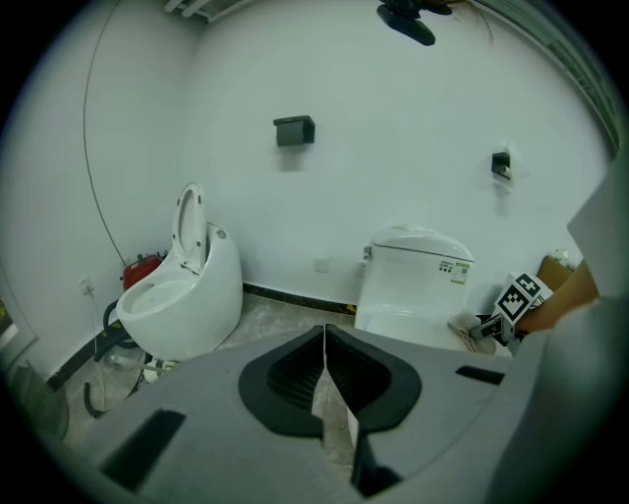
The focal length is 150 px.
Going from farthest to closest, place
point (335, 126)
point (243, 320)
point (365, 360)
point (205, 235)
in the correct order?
point (243, 320)
point (335, 126)
point (205, 235)
point (365, 360)

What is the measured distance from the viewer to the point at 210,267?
546mm

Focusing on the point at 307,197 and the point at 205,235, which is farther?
the point at 307,197

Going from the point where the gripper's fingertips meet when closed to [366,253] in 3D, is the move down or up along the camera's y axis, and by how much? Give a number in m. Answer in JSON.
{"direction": "up", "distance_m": 0.047}

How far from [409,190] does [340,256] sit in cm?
48.9

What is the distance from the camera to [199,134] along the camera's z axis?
708mm

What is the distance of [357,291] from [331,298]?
0.174 meters

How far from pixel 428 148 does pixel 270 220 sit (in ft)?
2.967

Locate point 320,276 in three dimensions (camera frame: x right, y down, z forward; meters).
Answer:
(0.013, 0.150, 0.893)

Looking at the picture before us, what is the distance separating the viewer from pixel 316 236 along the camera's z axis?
2.646ft

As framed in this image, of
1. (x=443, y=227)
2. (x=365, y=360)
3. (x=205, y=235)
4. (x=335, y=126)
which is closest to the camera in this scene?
(x=365, y=360)

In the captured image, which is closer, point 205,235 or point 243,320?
point 205,235

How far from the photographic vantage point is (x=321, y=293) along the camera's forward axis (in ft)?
3.091

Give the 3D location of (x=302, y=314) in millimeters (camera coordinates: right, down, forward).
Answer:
(-111, 420, 942)

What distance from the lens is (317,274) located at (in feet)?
2.931

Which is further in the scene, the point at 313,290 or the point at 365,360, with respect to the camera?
the point at 313,290

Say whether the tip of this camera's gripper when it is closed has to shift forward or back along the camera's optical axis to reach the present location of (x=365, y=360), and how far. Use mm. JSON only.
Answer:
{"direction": "back", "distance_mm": 44}

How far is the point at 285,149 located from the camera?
66.9 cm

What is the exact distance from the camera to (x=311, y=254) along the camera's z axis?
854 millimetres

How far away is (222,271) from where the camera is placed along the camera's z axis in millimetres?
605

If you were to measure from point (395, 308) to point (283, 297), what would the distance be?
770 mm

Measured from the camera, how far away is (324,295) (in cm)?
94.2

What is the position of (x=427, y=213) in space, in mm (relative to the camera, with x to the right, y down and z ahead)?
(538, -191, 633)

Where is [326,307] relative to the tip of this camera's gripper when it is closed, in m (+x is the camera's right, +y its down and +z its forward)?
(0.046, 0.327, 0.859)

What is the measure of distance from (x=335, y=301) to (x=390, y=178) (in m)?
0.780

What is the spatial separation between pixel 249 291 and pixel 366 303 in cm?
93.4

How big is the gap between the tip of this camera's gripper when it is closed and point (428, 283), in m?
0.483
